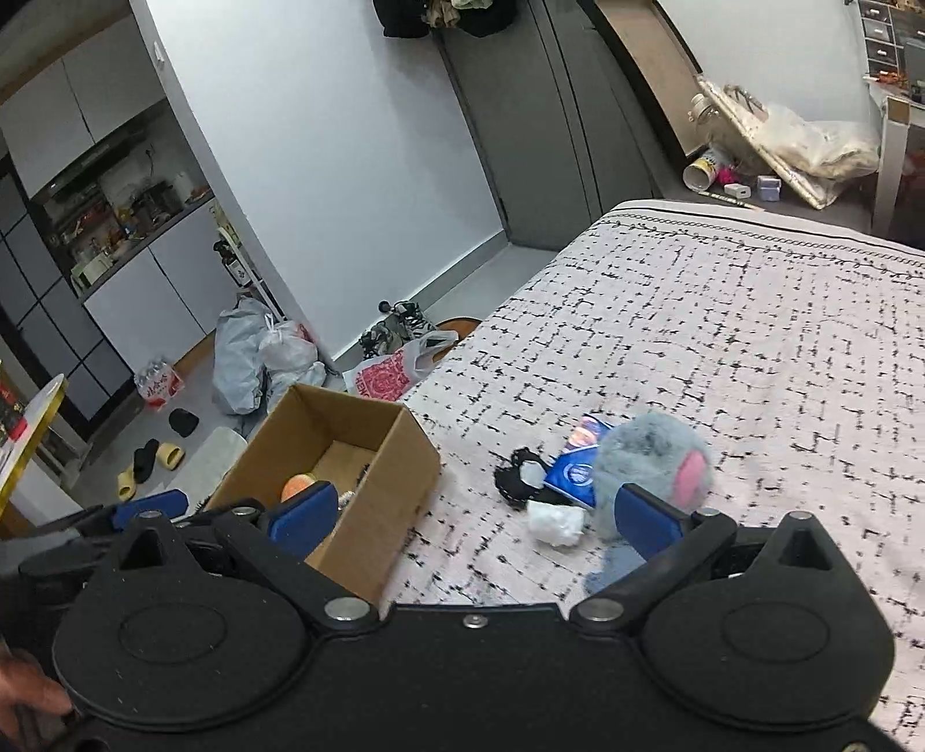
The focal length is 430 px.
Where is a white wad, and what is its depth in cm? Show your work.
Pixel: (554, 521)
Opposite edges: (527, 522), (585, 528)
Size in the image = √((585 − 527)² + (528 − 522)²) = 58 px
Physical size ≈ 4.3 cm
Depth = focal length × physical size ÷ size in the image = 430 × 4.3 ÷ 58 = 31.9 cm
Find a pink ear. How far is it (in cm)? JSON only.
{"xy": [691, 471], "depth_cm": 27.2}
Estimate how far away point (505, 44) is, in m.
1.115
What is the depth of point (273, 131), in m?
1.039
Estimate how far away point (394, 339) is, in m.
1.408
